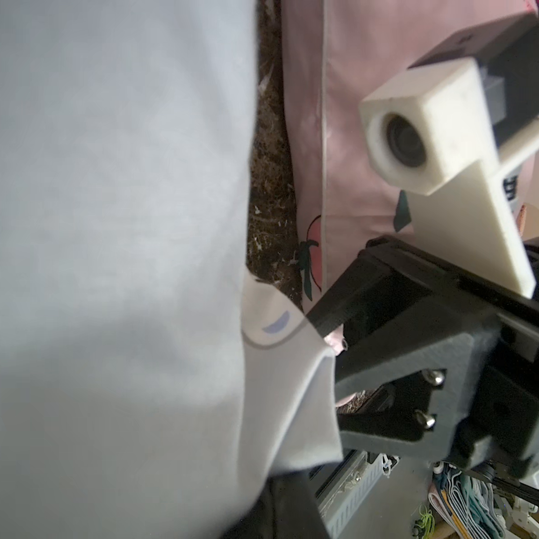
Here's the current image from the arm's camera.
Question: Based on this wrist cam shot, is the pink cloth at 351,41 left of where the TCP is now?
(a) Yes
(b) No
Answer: b

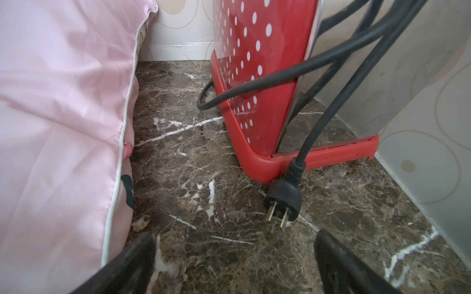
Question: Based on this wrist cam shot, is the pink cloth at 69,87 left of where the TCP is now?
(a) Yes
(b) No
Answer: a

